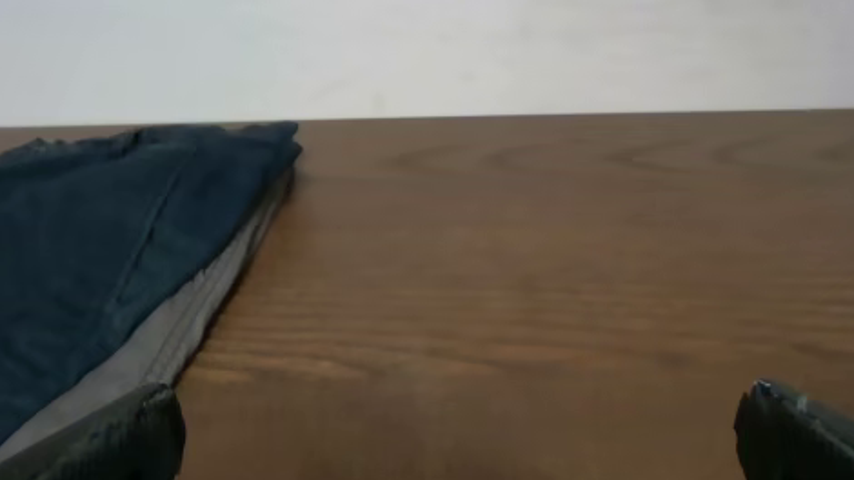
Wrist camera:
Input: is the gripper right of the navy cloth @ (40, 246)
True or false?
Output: true
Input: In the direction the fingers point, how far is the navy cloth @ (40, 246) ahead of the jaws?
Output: about 0.216 meters
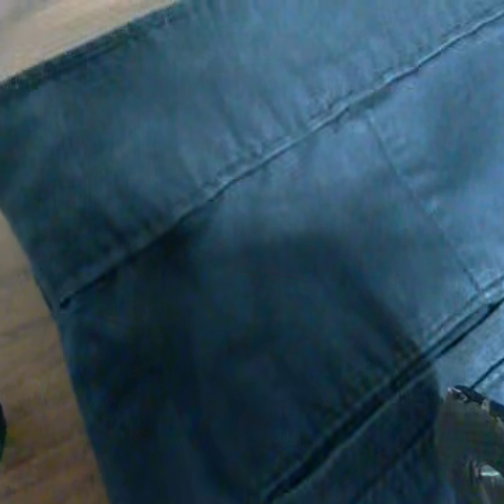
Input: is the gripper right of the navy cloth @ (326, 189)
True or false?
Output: false
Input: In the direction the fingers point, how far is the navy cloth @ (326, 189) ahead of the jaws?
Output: about 0.045 meters
